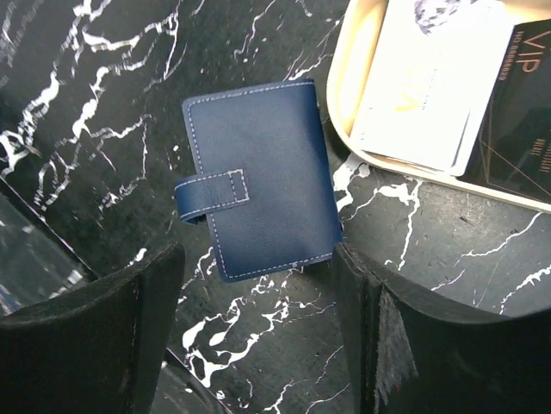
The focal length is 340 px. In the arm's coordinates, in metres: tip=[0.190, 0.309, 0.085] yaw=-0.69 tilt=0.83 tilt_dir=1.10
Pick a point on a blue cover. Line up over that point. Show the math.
Blue cover: at (261, 187)
Spot straight below the gripper: (275, 235)
Offset right in the image ≈ -0.009 m
Offset up in the image ≈ 0.026 m
Image right, in the arm's axes = (cos(yaw), sin(yaw)) = (cos(-0.69), sin(-0.69)) = (0.771, -0.637)
Image up, in the arm's axes = (-sin(yaw), cos(yaw)) = (0.637, 0.771)
Move = offset right · image right + offset up · image up = -0.009 · (0.771, -0.637) + 0.026 · (0.637, 0.771) = (0.010, 0.026) m
Goal = tip + move = (0.190, 0.309) + (0.010, 0.026) = (0.200, 0.335) m
Distance to move = √(0.010² + 0.026²) = 0.028 m
Lined up already (within 0.02 m)? 0.028 ≥ 0.02, so no
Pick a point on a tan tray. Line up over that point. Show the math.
Tan tray: at (358, 36)
Spot straight below the gripper: (275, 235)
Offset right in the image ≈ 0.042 m
Offset up in the image ≈ 0.106 m
Image right, in the arm's axes = (cos(yaw), sin(yaw)) = (cos(-0.69), sin(-0.69)) = (0.771, -0.637)
Image up, in the arm's axes = (-sin(yaw), cos(yaw)) = (0.637, 0.771)
Move = offset right · image right + offset up · image up = 0.042 · (0.771, -0.637) + 0.106 · (0.637, 0.771) = (0.100, 0.055) m
Goal = tip + move = (0.190, 0.309) + (0.100, 0.055) = (0.290, 0.364) m
Distance to move = √(0.100² + 0.055²) = 0.114 m
Lined up already (within 0.02 m)? 0.114 ≥ 0.02, so no
